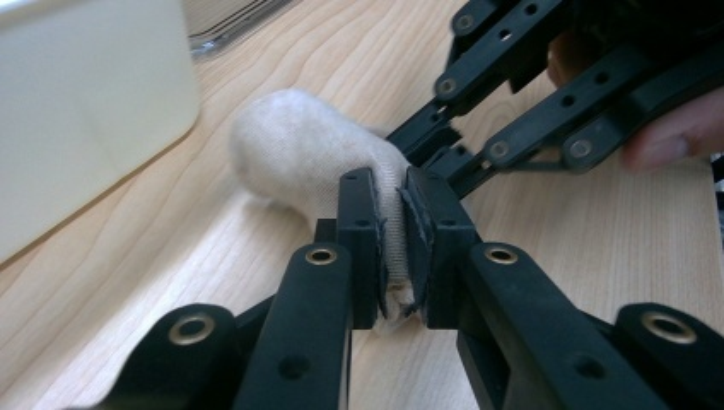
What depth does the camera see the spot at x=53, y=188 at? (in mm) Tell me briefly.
Its depth is about 125 millimeters.

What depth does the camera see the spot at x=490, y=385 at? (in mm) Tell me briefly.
Its depth is about 62 millimeters.

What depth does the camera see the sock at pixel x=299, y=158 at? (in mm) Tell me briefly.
Its depth is about 103 millimeters.

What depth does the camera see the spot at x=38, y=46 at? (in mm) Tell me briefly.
Its depth is about 97 millimeters.

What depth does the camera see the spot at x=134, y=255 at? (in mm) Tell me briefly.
Its depth is about 137 millimeters.

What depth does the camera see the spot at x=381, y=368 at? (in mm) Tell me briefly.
Its depth is about 126 millimeters.

